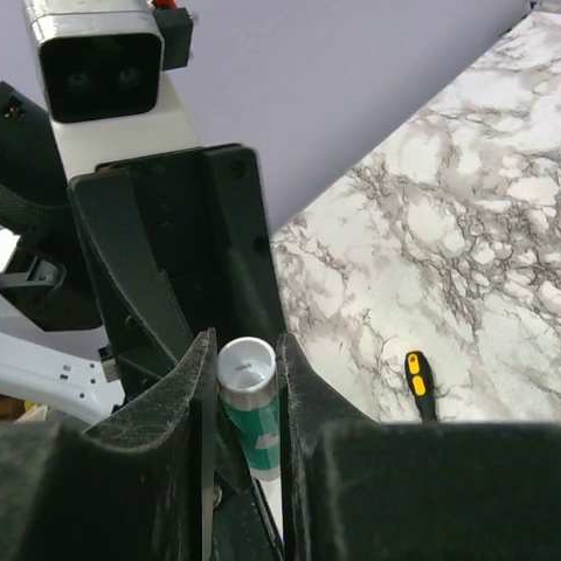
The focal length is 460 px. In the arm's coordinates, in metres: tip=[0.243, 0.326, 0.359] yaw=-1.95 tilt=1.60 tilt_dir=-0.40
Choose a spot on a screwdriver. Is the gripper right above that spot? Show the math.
Screwdriver: at (417, 368)
Spot straight below the gripper: (504, 548)
Gap right in the picture ≈ -0.026 m
Gap up in the picture ≈ 0.159 m
Picture right, in the arm's axes = (cos(yaw), sin(yaw)) = (cos(-1.95), sin(-1.95)) = (-0.370, -0.929)
Picture up, in the arm's axes = (-sin(yaw), cos(yaw)) = (0.929, -0.370)
Move = gap right × picture right + gap up × picture up = -0.026 × (-0.370, -0.929) + 0.159 × (0.929, -0.370) = (0.157, -0.035) m
Goal = tip + move = (0.243, 0.326) + (0.157, -0.035) = (0.400, 0.291) m
Distance to move = √(0.157² + (-0.035)²) = 0.161 m
Lined up (within 0.02 m)? 0.161 ≥ 0.02, so no
